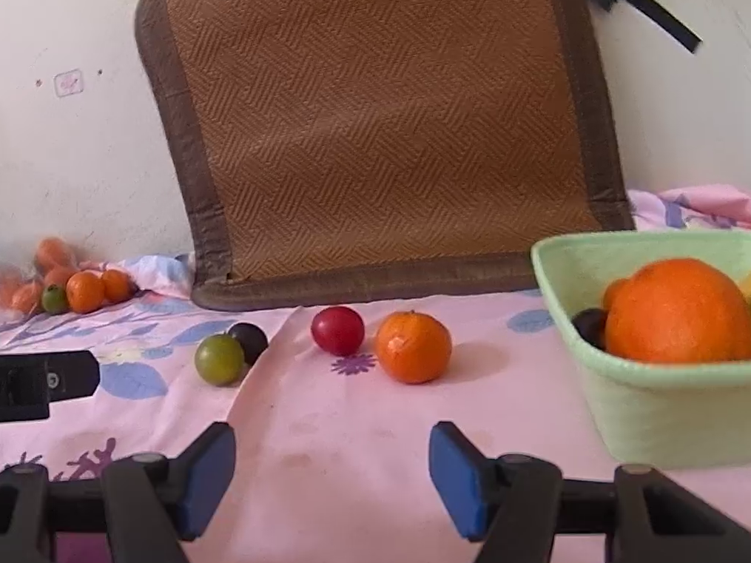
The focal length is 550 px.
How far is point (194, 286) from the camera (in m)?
0.47
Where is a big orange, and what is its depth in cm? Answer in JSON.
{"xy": [676, 311], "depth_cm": 17.0}
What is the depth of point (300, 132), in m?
0.45
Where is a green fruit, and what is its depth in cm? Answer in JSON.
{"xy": [220, 360], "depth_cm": 28.5}
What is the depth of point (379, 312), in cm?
36.2
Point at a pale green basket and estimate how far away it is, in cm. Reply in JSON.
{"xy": [718, 414], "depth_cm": 14.9}
